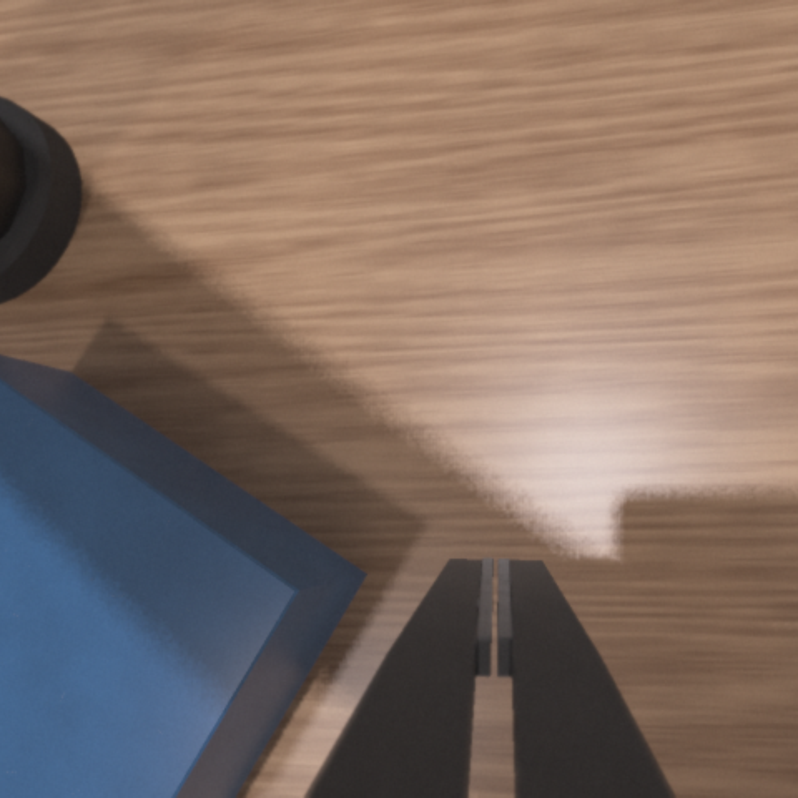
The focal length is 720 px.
Say whether I should move up or down, in my camera's view, to point at the box @ (127, 600). Down
Question for the scene: gripper goes 0.1 metres ahead in its facing direction — is the point at (47, 782) still beyond it? Reply YES or NO. NO
State the up/down offset of the point at (140, 431) from the gripper's pointing line in the end effector's frame. Up by 0.009 metres
How far in front of the end effector tip, along its axis, is the box @ (127, 600)? 0.071 metres
